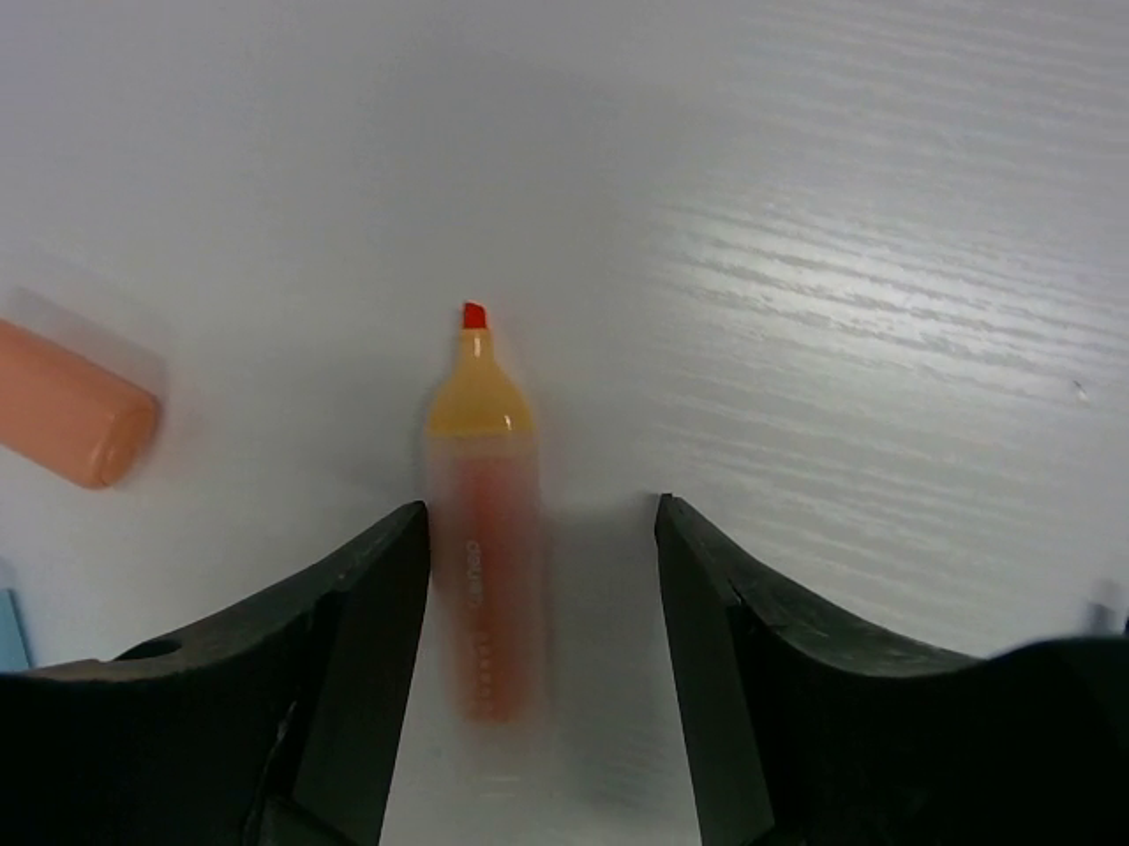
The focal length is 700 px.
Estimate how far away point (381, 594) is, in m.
0.113
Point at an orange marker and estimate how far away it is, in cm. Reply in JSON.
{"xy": [484, 506], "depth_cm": 14.8}
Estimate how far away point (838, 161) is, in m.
0.142
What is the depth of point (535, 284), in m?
0.147
